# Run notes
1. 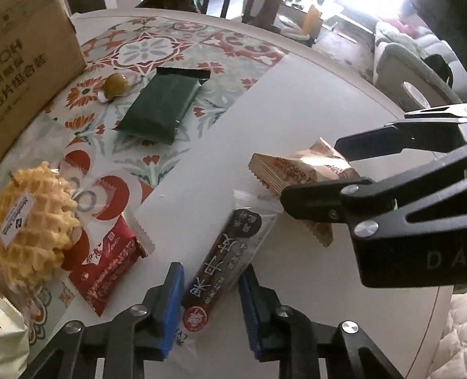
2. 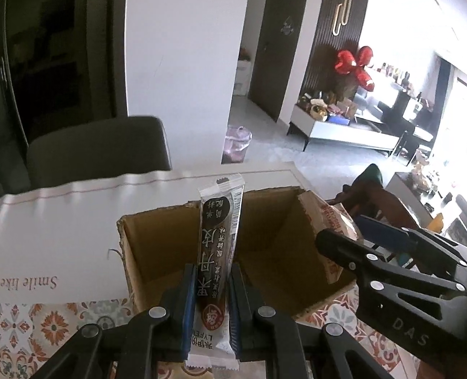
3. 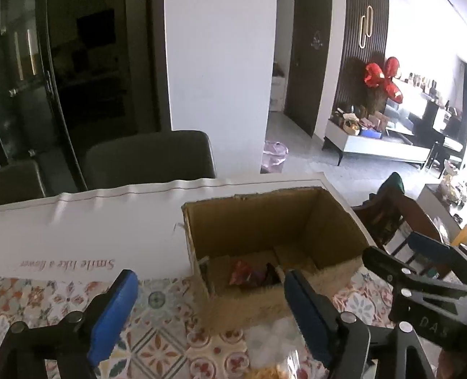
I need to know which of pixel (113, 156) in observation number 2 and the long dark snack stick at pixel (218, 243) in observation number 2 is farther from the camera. Pixel (113, 156) in observation number 2, it's more distant.
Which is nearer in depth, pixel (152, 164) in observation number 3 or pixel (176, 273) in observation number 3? Pixel (176, 273) in observation number 3 is the nearer one.
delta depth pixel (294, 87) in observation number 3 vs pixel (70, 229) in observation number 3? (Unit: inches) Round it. Something like 101in.
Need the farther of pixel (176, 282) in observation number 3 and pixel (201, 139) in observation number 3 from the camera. Pixel (201, 139) in observation number 3.
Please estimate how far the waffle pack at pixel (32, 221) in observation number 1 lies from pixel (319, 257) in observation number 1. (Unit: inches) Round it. I get 7in.
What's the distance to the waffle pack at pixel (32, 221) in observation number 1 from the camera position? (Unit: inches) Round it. The camera is 4in from the waffle pack at pixel (32, 221) in observation number 1.
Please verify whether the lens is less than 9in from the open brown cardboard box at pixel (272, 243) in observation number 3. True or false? False.
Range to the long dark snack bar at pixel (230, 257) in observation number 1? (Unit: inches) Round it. That's 4in.
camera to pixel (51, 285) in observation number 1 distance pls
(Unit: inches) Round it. Somewhere near 4in.
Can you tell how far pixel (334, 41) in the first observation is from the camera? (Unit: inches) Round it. About 73in.
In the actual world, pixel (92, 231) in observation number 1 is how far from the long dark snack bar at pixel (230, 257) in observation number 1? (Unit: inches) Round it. Around 4in, point to point.
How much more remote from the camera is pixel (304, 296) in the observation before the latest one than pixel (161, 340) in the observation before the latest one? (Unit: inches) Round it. 9in, approximately.
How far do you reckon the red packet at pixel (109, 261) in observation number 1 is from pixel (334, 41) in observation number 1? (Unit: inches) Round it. Just about 107in.
